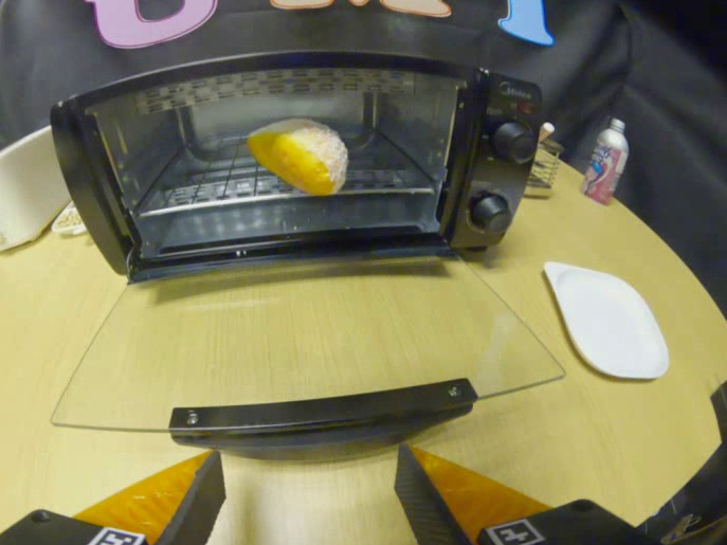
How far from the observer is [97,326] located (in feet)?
0.712

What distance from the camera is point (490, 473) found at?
161 mm

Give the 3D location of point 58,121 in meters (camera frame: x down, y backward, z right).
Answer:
(-0.120, -0.128, -0.174)

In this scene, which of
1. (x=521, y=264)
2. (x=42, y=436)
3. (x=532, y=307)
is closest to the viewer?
(x=42, y=436)

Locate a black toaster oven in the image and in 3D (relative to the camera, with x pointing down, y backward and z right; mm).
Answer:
(493,170), at (-89, -238, 98)

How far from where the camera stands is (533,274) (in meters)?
0.305

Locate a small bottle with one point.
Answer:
(606, 162)

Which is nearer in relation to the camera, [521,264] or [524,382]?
[524,382]

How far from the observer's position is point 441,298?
0.266 m

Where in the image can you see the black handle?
(319, 417)

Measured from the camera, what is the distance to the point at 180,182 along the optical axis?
0.942 feet

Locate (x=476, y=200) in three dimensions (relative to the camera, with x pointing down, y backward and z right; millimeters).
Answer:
(-65, -254, 88)

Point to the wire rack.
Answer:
(219, 186)

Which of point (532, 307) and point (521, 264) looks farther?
point (521, 264)

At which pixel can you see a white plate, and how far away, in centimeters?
(609, 322), 25.7 centimeters

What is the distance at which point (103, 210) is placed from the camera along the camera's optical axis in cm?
18.2

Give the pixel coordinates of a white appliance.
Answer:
(14, 186)

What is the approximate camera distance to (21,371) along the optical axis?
17.1 centimetres

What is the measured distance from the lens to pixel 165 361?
0.200 m

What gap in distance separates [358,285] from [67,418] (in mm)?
250

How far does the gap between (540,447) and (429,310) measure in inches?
5.44

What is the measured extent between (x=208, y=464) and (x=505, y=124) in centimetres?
28.3

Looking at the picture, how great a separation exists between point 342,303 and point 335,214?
0.084 metres
